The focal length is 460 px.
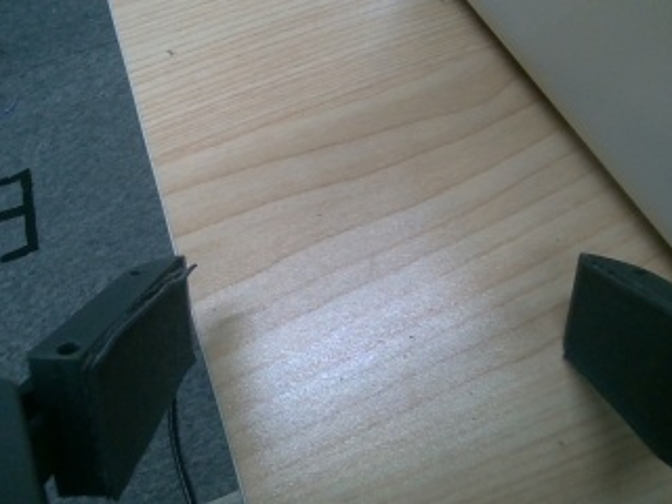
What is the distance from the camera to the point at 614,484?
90 mm

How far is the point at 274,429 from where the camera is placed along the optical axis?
9.9 centimetres

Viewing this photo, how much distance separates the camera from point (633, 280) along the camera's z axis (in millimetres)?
77

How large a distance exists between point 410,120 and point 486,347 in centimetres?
6.7

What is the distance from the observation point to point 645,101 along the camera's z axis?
9.4cm

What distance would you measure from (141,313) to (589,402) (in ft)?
0.301

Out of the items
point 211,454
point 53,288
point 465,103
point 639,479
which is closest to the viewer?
point 639,479

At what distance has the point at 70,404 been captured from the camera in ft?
0.197

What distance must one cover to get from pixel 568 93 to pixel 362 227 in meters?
0.063

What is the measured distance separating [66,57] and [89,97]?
15.0 cm

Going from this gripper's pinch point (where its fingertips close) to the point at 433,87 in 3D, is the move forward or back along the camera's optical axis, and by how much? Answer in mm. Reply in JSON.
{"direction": "forward", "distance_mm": 23}

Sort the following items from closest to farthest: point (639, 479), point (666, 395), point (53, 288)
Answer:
point (666, 395), point (639, 479), point (53, 288)

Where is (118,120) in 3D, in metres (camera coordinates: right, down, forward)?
(-0.453, -0.274, 0.940)

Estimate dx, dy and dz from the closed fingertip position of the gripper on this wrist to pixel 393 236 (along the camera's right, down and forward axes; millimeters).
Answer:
(6, -11, 3)

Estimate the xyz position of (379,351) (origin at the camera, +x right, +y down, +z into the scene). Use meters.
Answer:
(0.010, 0.023, 0.104)

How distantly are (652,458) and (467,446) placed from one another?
3.7cm

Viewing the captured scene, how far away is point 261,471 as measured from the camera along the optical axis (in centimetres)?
9.5

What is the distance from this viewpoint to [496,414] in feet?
0.319

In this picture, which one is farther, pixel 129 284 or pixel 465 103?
pixel 465 103

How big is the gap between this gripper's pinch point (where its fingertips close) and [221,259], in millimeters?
38

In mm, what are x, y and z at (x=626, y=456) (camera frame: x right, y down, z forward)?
(59, 42, 93)

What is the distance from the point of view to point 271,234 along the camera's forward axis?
119 millimetres

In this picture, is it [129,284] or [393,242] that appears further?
[393,242]

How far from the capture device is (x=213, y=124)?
0.136 m

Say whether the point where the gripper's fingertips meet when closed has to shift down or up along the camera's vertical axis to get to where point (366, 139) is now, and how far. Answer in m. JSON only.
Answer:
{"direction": "up", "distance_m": 0.039}

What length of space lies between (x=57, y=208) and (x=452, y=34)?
91.1 centimetres

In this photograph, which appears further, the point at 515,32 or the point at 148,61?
the point at 148,61
